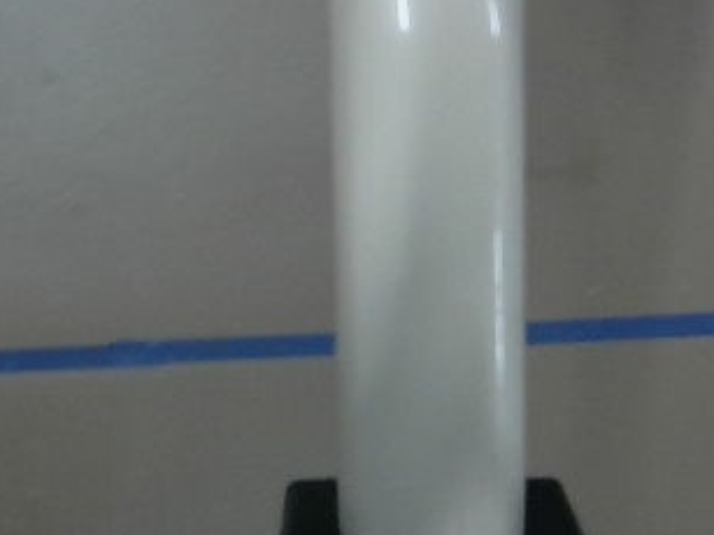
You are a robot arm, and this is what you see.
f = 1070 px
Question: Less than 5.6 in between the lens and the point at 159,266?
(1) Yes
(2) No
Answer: 2

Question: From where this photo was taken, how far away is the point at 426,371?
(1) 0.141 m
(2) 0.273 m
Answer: 1

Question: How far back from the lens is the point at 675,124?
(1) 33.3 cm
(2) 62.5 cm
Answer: 1

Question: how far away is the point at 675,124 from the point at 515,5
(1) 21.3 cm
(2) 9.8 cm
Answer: 1

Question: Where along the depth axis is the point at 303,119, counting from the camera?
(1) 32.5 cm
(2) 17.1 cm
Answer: 1

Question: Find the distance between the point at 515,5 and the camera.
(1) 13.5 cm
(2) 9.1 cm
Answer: 1

